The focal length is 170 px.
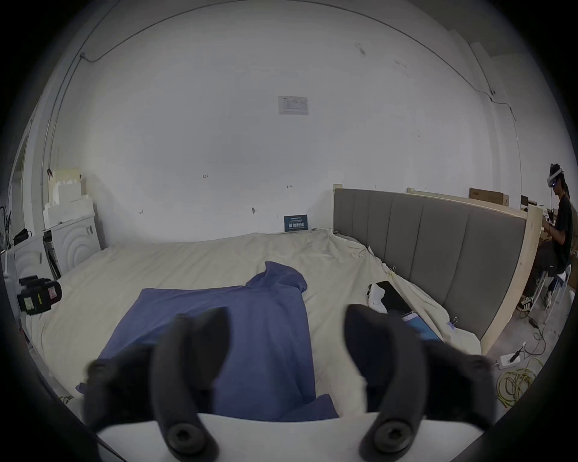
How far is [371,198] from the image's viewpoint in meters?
0.705

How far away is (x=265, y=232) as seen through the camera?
1.278 m

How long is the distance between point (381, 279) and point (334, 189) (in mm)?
816

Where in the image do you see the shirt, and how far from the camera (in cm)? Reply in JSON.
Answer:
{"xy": [249, 328], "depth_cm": 39.2}

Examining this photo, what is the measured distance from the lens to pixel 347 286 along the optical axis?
0.524 meters

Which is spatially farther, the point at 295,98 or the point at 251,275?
the point at 295,98

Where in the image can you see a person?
(559,224)

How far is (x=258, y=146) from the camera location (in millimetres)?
1111

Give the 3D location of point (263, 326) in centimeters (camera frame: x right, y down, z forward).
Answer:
(-6.6, 24.7, 39.8)

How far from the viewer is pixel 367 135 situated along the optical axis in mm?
1185

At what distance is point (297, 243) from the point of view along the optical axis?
0.968 m

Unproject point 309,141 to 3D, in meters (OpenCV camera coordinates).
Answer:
(0.146, -0.668, 1.149)

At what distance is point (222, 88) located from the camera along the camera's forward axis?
0.933m

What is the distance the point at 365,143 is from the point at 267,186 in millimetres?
887

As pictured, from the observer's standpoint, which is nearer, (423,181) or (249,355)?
(249,355)

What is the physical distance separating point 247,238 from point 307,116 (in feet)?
3.282

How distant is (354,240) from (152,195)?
4.846 ft

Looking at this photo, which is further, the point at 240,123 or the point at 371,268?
the point at 240,123

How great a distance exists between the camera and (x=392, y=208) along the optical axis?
21.98 inches
